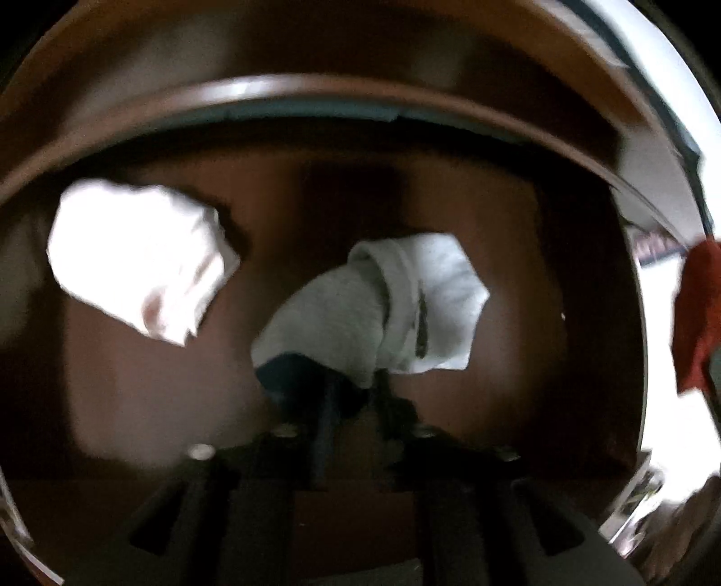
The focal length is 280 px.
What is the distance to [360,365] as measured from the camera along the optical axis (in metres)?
0.10

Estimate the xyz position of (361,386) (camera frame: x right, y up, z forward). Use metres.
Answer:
(0.003, -0.029, 0.101)

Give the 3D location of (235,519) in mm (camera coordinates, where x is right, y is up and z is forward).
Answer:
(-24, -43, 40)

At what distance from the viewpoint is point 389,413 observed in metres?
0.09

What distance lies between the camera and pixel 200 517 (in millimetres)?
39

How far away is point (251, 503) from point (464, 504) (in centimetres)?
4.7

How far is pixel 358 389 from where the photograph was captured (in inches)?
3.99

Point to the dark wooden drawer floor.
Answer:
(517, 279)

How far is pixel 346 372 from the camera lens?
0.10 meters

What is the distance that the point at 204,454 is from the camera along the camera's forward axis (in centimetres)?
6.2

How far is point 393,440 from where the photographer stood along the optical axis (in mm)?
74

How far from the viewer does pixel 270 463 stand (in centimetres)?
6.1
